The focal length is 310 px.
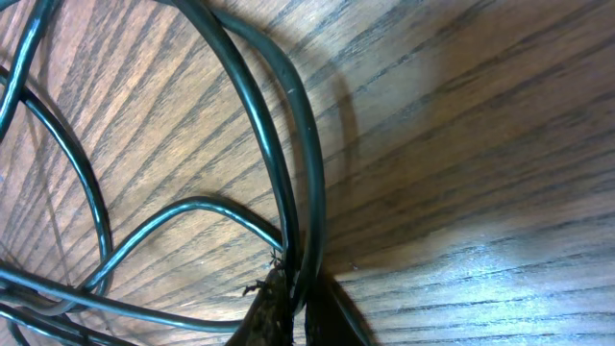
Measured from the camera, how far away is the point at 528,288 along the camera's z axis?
79 millimetres

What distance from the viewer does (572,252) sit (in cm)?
7.2

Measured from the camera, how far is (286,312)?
0.066 metres

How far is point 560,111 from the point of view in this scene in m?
0.063

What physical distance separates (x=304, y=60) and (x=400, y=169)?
3.7 cm

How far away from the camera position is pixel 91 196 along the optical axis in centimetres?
13.4

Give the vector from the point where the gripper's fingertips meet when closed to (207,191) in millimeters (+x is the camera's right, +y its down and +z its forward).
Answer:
(-34, -28, 15)

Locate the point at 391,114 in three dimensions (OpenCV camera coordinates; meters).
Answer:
(0.021, -0.014, 0.076)

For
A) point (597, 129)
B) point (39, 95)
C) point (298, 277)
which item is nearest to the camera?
point (597, 129)

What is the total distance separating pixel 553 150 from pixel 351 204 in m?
0.048

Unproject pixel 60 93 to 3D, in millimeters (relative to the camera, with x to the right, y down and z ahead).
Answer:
(-96, -30, 121)

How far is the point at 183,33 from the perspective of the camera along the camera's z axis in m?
0.090

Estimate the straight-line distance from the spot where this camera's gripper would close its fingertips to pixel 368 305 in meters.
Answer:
0.023

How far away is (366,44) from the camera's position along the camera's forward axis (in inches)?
2.86

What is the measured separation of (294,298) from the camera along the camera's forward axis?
73 millimetres

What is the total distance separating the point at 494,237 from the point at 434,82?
0.042m

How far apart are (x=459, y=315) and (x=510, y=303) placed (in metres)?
0.014

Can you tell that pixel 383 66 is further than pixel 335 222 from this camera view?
No

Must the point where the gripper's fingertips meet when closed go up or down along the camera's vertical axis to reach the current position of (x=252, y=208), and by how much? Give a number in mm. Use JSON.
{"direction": "up", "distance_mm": 23}

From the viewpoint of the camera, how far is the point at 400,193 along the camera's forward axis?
0.270 feet

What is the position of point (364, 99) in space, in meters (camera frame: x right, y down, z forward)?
(0.015, -0.018, 0.077)

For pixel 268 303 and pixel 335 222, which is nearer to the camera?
pixel 268 303

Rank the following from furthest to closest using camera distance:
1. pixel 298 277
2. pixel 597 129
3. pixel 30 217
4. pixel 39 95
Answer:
1. pixel 30 217
2. pixel 39 95
3. pixel 298 277
4. pixel 597 129

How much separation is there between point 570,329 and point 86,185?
17.3 centimetres

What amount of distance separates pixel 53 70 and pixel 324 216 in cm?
11.7

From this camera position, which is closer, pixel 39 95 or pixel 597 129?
pixel 597 129

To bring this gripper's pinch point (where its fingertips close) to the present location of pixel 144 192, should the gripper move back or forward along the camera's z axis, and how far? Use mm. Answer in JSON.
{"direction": "forward", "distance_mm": 28}
